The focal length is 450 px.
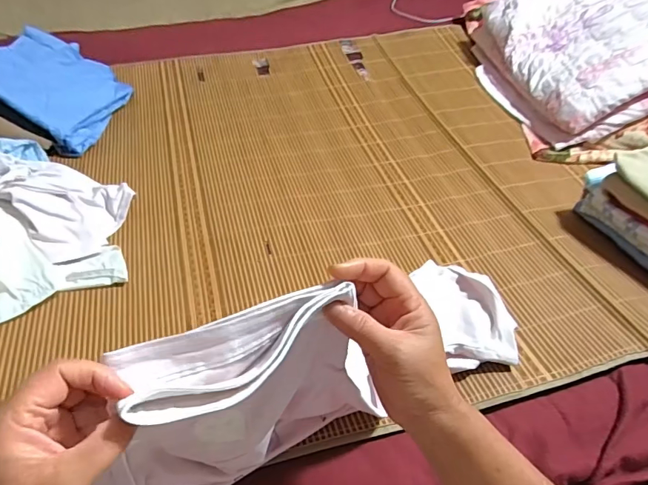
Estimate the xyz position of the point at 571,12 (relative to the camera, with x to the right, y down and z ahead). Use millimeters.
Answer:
(534, -487, 1047)

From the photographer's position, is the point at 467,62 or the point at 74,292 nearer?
the point at 74,292

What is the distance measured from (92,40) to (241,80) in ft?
1.247

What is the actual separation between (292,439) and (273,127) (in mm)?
658

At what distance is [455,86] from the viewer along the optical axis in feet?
3.535

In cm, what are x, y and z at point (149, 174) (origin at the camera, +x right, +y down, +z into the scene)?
(-30.3, -11.4, 80.5)

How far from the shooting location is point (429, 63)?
3.721 feet

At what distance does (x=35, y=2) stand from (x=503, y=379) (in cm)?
153.0

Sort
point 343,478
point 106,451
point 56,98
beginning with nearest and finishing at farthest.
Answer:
point 106,451, point 343,478, point 56,98

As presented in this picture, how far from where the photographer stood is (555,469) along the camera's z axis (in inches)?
17.83

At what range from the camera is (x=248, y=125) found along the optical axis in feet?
3.081

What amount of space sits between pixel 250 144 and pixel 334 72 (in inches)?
13.18

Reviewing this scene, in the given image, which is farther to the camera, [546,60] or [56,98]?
[546,60]

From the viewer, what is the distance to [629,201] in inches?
25.89

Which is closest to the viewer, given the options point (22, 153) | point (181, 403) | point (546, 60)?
point (181, 403)

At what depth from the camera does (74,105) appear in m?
0.865

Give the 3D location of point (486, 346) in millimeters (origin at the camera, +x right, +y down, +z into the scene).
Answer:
(190, 124, 518)

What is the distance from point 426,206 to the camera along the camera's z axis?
0.773m

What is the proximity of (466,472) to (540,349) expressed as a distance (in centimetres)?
28.7

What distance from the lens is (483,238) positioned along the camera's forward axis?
71.4cm

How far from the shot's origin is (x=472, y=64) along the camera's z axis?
114.1 centimetres

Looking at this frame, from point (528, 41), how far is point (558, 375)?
808 mm

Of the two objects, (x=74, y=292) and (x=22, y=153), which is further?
(x=22, y=153)
